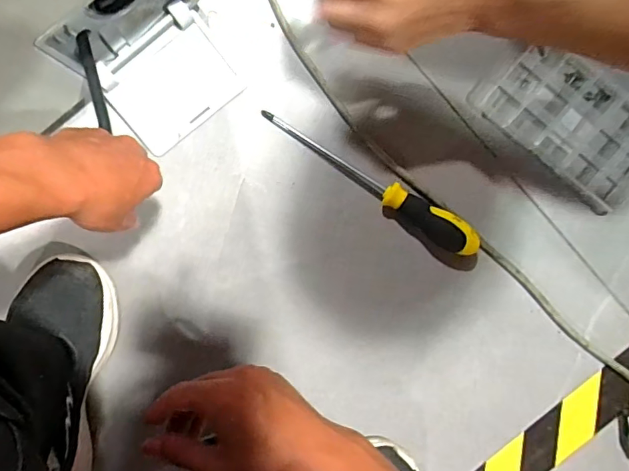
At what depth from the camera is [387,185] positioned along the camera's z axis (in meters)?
0.475

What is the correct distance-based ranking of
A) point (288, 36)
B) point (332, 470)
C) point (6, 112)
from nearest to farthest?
point (332, 470) → point (6, 112) → point (288, 36)

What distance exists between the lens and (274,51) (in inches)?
19.21

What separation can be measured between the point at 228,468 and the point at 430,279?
0.276 metres

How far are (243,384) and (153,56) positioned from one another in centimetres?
33.7

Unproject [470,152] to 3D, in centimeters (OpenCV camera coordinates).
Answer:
(15.7, -8.4, 49.1)

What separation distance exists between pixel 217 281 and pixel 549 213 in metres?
0.340

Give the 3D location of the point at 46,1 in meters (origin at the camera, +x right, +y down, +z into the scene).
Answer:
(-0.190, -0.166, 0.335)

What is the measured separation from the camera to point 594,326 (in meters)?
0.487

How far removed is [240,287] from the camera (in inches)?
19.30

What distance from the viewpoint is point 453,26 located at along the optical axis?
14.28 inches

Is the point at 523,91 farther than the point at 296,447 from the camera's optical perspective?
Yes

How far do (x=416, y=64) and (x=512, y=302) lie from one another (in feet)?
0.841

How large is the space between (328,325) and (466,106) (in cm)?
26.2

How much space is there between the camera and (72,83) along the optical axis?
1.447 feet

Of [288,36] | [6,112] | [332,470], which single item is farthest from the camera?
[288,36]

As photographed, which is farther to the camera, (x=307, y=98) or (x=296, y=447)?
(x=307, y=98)

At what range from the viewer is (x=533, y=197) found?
1.592 ft

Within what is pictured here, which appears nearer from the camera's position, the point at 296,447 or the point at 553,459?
the point at 296,447

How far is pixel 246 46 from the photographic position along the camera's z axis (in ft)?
1.601

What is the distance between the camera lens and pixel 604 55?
0.323 m

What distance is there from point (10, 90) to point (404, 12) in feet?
1.047

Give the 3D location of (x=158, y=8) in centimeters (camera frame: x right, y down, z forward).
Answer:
(-15.3, -22.1, 46.4)
